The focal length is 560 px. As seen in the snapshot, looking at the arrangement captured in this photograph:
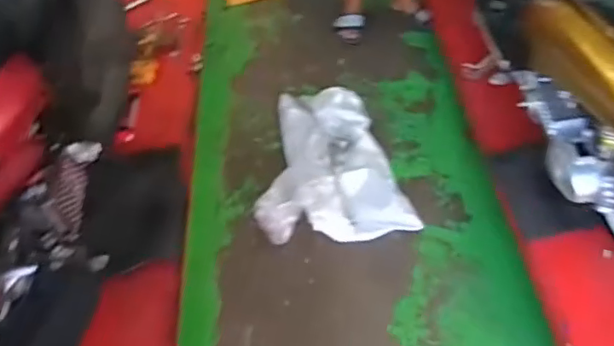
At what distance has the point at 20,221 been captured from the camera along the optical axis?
120.8 cm

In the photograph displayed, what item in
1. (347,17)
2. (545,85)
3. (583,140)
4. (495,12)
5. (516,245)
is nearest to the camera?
(583,140)

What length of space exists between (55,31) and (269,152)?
0.801m

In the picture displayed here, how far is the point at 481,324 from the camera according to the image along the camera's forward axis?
159.0cm

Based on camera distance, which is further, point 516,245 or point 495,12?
point 495,12

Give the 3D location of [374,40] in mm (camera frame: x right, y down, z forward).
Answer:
(299, -583, 2448)

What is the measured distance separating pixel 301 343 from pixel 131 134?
2.941 feet

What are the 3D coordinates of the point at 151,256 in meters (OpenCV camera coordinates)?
(-0.464, 0.248, 1.712)

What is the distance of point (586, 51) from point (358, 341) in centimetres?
104.8

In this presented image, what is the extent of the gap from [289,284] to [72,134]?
75.1cm

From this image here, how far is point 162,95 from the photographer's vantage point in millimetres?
2039

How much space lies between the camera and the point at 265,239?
1800mm

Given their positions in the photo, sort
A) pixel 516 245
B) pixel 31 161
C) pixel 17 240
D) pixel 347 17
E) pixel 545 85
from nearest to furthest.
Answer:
pixel 31 161 < pixel 17 240 < pixel 545 85 < pixel 516 245 < pixel 347 17

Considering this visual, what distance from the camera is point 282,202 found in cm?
180.7

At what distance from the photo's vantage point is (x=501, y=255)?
1.735 meters

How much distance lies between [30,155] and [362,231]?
1077 mm

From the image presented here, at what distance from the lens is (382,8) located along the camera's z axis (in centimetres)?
243.4

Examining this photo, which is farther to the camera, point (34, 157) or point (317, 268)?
point (317, 268)

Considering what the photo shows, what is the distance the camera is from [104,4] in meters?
1.723

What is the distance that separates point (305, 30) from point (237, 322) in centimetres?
139.3

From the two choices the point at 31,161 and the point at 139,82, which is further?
the point at 139,82

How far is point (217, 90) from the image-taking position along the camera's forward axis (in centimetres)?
208.1

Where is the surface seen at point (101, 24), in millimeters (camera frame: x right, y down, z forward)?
(-631, -457, 1719)
